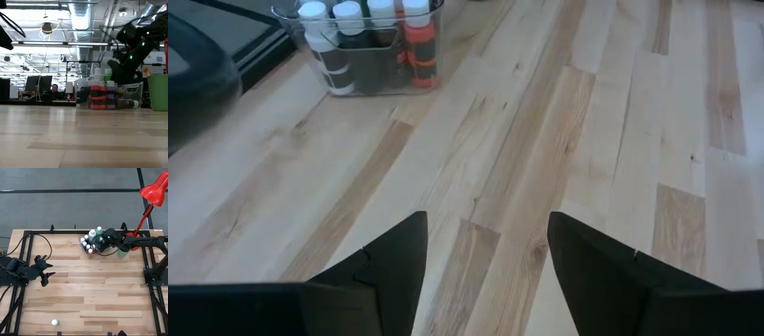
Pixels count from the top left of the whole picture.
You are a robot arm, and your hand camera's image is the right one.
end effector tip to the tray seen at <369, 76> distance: 298 millimeters.
